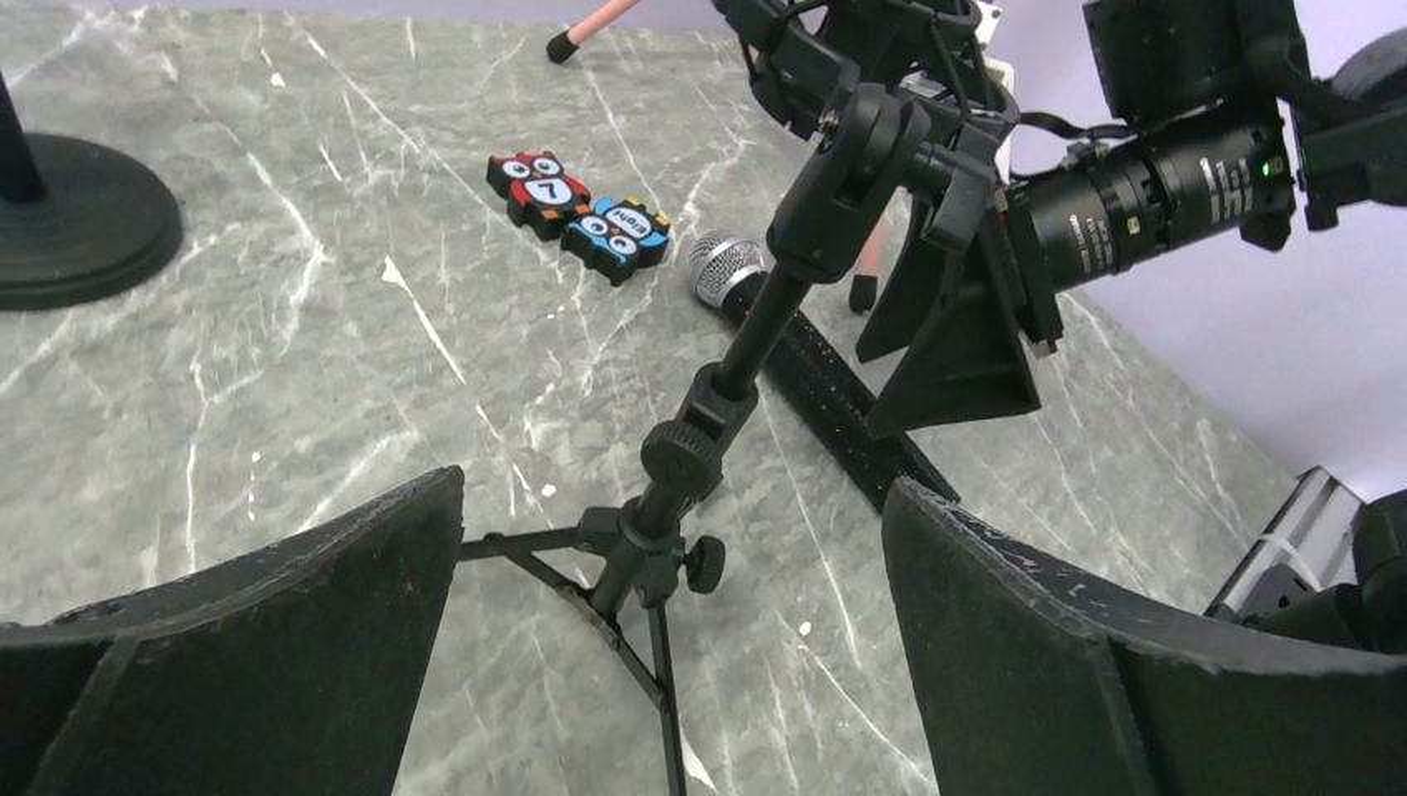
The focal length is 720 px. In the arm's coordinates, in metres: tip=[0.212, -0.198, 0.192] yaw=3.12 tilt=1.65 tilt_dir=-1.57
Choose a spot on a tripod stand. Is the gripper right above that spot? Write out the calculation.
Tripod stand: pixel (871, 136)
Going straight down, the gripper lands at: (519, 754)
Error right in the picture: about 0.017 m
Error up in the picture: about 0.042 m
Picture right, in the arm's axes = (cos(yaw), sin(yaw)) = (cos(3.12), sin(3.12)) = (-1.000, 0.022)
Picture up, in the arm's axes = (-sin(yaw), cos(yaw)) = (-0.022, -1.000)
Move = error right * picture right + error up * picture up = 0.017 * (-1.000, 0.022) + 0.042 * (-0.022, -1.000) = (-0.018, -0.042) m
Goal = tip + move = (0.212, -0.198) + (-0.018, -0.042) = (0.194, -0.240) m
Distance to move = sqrt((-0.018)^2 + (-0.042)^2) = 0.046 m
Lined up (within 0.02 m)? 0.046 >= 0.02, so no
